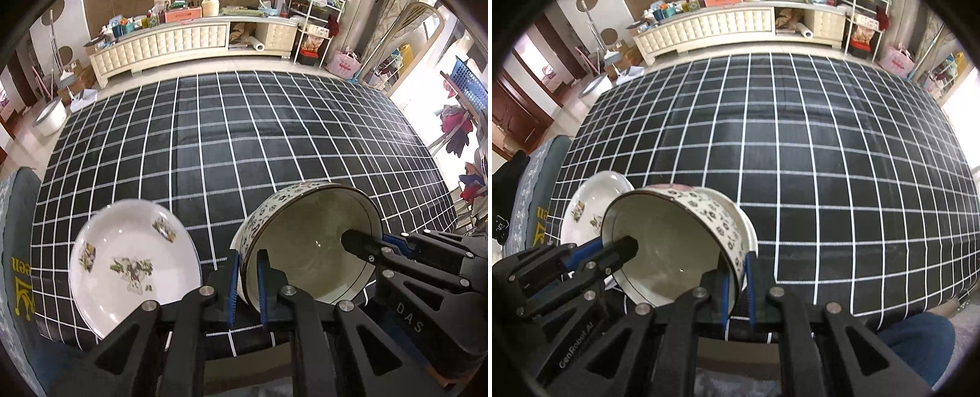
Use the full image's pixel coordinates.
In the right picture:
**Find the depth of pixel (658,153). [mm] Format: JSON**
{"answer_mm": 269}

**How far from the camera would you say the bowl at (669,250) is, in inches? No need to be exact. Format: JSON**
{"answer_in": 6}

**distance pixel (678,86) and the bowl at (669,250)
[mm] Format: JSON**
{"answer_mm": 347}

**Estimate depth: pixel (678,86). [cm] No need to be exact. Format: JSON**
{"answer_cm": 32}

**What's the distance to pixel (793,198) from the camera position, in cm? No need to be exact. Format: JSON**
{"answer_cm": 22}

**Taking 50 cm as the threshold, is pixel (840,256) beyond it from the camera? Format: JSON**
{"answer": false}

